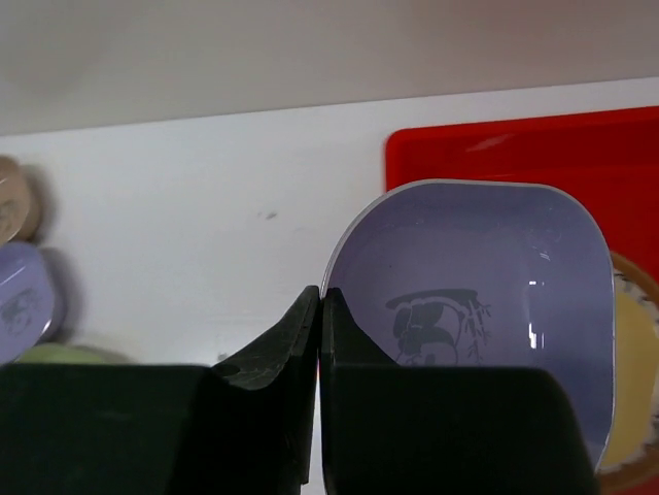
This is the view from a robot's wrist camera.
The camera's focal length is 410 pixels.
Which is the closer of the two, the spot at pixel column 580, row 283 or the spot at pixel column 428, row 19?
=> The spot at pixel column 580, row 283 is closer.
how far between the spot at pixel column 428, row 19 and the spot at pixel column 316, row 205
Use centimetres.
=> Estimated: 21.6 centimetres.
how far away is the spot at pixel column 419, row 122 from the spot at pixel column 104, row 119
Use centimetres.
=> ~41.9 centimetres
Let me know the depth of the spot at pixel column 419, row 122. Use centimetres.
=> The camera is 46.7 centimetres from the spot at pixel column 419, row 122.
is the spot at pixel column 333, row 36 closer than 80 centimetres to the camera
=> Yes
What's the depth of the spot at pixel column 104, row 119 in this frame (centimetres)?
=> Approximately 54.3 centimetres.
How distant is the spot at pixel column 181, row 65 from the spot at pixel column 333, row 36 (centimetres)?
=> It's about 17.4 centimetres.
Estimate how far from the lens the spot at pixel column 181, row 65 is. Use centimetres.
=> 44.2 centimetres, roughly.
